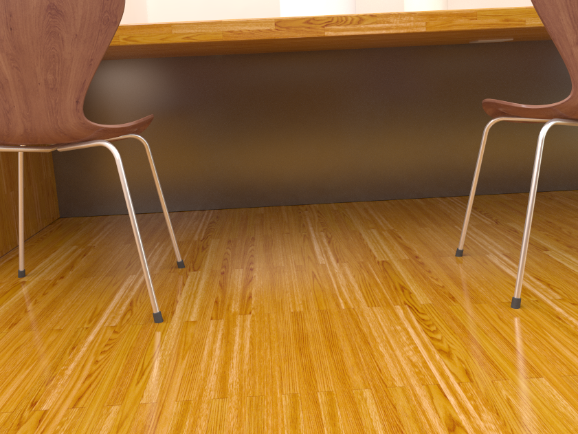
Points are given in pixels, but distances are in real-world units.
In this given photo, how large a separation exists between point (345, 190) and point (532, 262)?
0.91 m

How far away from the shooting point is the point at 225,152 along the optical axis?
2.23m

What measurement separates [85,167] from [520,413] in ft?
5.88

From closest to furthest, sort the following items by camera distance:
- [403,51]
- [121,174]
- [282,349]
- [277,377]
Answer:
[277,377] → [282,349] → [121,174] → [403,51]

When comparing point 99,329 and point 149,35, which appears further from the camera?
point 149,35

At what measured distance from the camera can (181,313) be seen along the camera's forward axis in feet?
4.15

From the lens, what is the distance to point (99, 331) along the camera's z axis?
1192 mm

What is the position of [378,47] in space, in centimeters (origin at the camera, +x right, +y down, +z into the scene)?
(31, -59, 212)

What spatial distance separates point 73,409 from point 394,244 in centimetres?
102

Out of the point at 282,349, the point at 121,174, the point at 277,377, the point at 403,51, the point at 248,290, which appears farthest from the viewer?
the point at 403,51

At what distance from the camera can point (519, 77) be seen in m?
2.21

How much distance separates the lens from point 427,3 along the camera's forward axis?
5.80m

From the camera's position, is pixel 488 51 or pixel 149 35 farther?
pixel 488 51

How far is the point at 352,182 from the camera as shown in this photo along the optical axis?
2.27 m

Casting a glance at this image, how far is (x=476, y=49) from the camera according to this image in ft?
7.16

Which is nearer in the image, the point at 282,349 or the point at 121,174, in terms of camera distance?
the point at 282,349

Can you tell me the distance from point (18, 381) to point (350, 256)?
867 millimetres

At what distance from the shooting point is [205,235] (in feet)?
6.22

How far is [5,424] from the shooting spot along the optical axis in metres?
0.88

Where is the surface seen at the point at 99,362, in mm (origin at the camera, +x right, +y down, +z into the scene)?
(-327, 250, 1059)

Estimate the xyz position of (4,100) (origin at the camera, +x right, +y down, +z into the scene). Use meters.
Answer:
(-0.54, -0.22, 1.15)

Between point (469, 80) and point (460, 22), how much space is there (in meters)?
0.79

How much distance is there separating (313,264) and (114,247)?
2.07 feet
